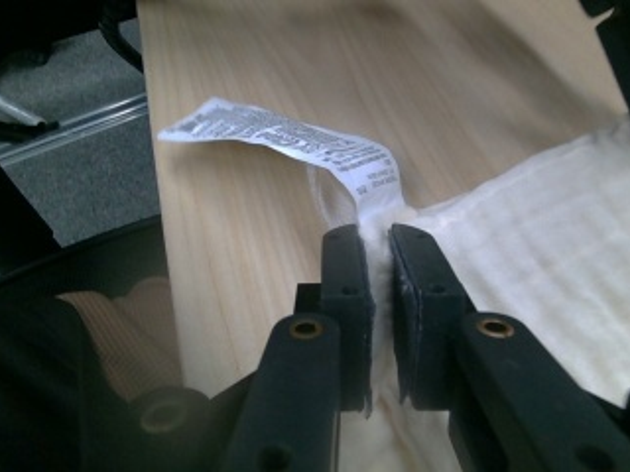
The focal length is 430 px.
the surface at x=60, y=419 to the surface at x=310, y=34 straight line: 19 centimetres.
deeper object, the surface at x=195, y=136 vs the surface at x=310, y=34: The surface at x=310, y=34.
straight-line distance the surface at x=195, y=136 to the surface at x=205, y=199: 2 centimetres.
